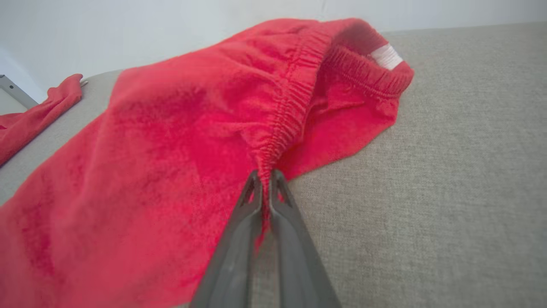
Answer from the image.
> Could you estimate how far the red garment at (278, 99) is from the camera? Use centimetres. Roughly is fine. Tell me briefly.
The estimated depth of the red garment at (278, 99) from the camera is 11 cm.
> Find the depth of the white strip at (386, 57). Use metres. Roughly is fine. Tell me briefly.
The white strip at (386, 57) is at a depth of 0.13 m.
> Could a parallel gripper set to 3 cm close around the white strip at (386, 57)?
Yes.
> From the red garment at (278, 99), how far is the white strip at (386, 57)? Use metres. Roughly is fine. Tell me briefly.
Going straight from the red garment at (278, 99) to the white strip at (386, 57) covers 0.08 m.
